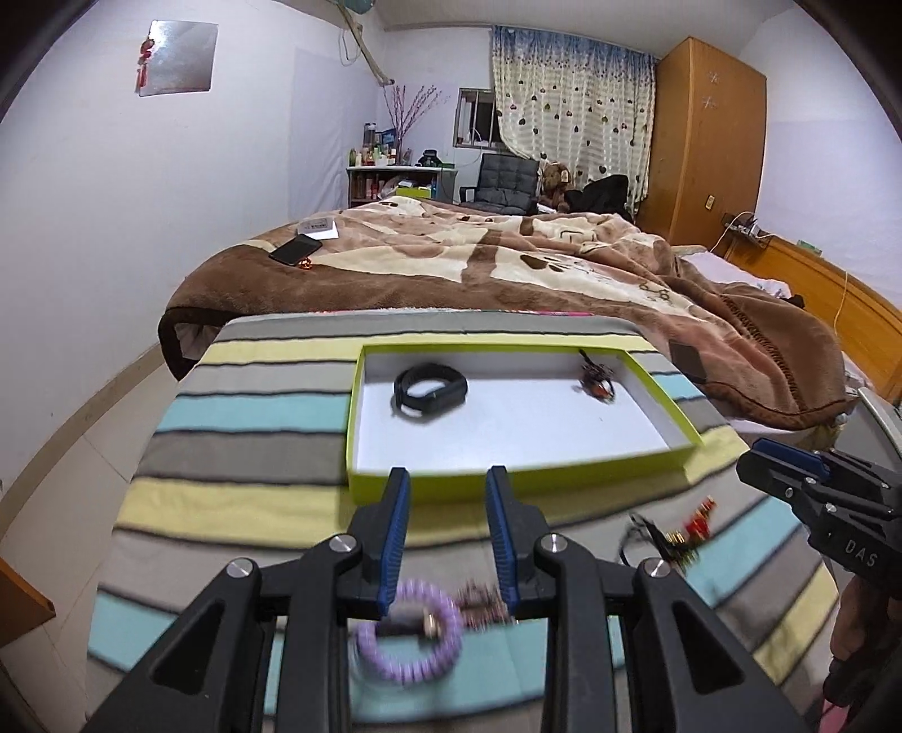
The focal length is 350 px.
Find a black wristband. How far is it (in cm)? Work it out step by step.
Location: (449, 395)
Opposite edges: (394, 389), (467, 389)
Size in pixels = 467 - 394 = 73 px
Physical size ≈ 6.1 cm
Distance from the camera = focal length * physical size / size in pixels = 350 * 6.1 / 73 = 29.2 cm
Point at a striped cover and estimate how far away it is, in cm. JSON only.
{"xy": [242, 467], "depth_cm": 21.7}
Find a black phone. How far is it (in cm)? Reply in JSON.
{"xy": [296, 250], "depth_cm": 77.1}
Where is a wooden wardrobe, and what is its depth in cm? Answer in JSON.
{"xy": [681, 199], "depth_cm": 138.5}
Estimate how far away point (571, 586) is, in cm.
6.1
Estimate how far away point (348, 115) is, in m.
1.855
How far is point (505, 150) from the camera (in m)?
2.175
